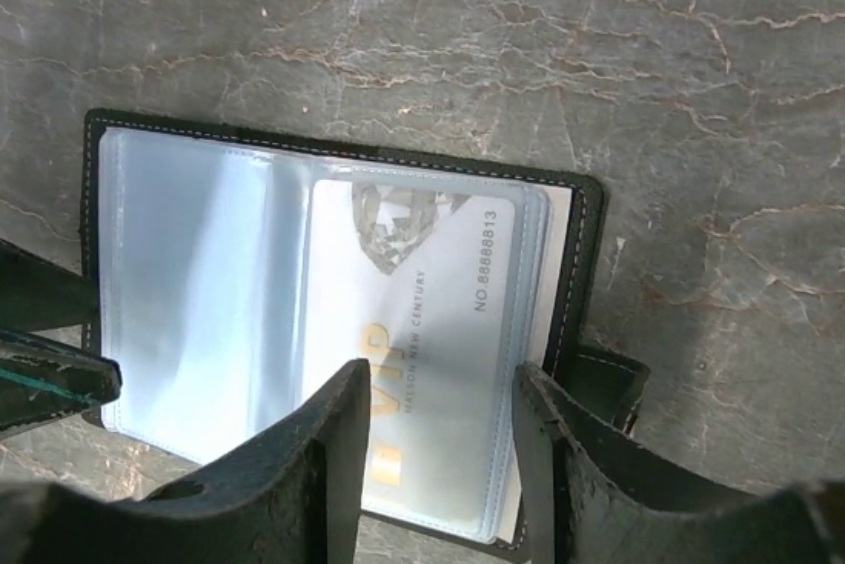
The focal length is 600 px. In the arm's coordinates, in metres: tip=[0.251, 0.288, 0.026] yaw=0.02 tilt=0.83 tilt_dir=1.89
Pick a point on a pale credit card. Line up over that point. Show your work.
Pale credit card: at (421, 286)
Spot straight below the gripper: (447, 370)
Offset right in the image ~ -0.006 m
Offset up in the image ~ 0.021 m
Image right, in the arm's axes = (cos(yaw), sin(yaw)) = (cos(0.02), sin(0.02)) = (1.000, 0.020)
Image up, in the arm's axes = (-sin(yaw), cos(yaw)) = (-0.020, 1.000)
Move = offset right * image right + offset up * image up = -0.006 * (1.000, 0.020) + 0.021 * (-0.020, 1.000) = (-0.006, 0.021) m
New position = tip + move = (0.251, 0.288) + (-0.006, 0.021) = (0.245, 0.309) m
Distance to move = sqrt((-0.006)**2 + 0.021**2) = 0.022 m
Lined up before the move (within 0.02 m)? 0.022 >= 0.02, so no
